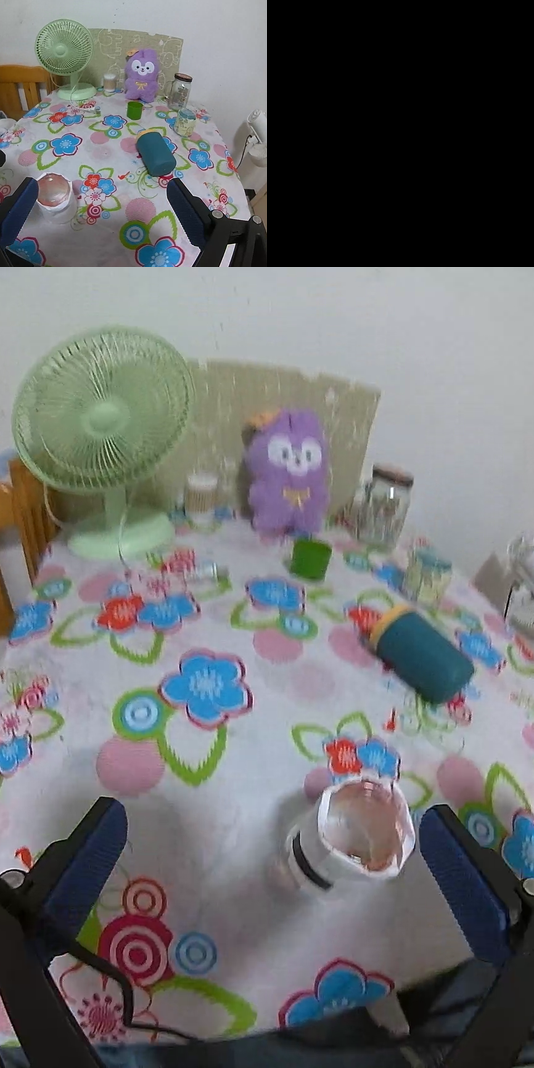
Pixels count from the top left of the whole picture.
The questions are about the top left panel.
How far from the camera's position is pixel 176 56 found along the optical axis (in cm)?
64.9

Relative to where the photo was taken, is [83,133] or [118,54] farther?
[118,54]

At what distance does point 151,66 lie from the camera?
61.9cm

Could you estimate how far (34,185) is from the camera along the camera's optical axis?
0.298 feet

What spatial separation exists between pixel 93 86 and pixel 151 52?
0.323 meters

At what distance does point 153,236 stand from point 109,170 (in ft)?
0.576

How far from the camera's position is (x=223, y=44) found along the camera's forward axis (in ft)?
1.922

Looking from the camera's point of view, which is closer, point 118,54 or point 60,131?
point 60,131

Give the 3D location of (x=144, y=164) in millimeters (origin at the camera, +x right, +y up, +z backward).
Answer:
(28, -73, -384)

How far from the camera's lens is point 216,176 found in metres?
0.376

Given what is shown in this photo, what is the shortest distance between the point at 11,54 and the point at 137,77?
0.714 metres

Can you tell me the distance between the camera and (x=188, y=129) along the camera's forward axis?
0.478m

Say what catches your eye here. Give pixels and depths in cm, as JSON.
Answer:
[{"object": "small green cup", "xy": [135, 110], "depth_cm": 52.2}, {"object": "teal bottle", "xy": [154, 155], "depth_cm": 34.5}, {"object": "green desk fan", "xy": [65, 59], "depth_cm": 48.0}, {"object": "purple plush toy", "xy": [141, 74], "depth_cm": 61.6}]

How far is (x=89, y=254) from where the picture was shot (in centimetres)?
19.7

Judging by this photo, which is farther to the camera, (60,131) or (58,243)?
(60,131)

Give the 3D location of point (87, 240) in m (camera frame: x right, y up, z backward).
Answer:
(-0.067, -0.176, -0.218)

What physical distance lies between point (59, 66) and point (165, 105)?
0.445 m

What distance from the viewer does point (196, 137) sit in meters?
0.506
